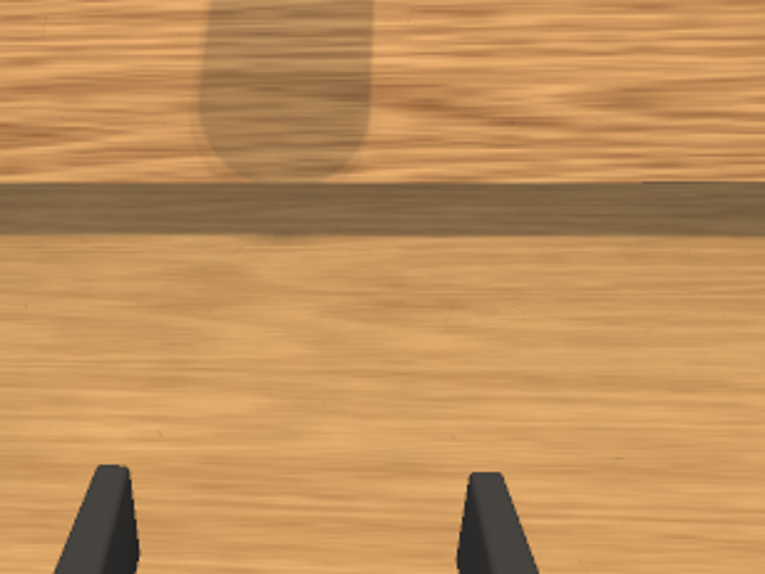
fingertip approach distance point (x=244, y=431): 14.9 centimetres.
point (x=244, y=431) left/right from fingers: 2.3 centimetres to the left.
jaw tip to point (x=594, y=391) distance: 24.3 centimetres.
